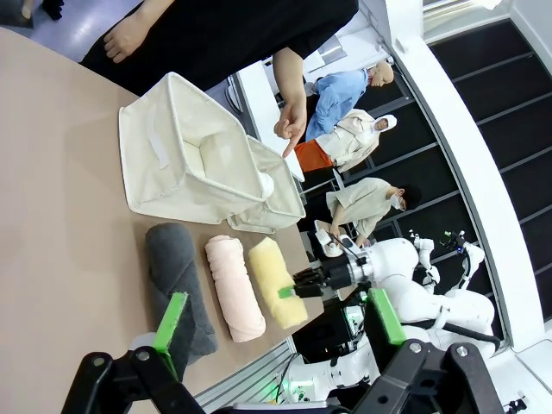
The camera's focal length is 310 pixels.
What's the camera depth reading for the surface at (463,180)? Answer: 3472 mm
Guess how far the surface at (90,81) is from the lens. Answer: 470 mm
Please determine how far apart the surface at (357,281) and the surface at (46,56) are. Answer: 795 mm
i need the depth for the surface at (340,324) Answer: 1956 mm
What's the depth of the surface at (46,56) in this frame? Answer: 375 mm
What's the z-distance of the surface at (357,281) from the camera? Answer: 716 mm
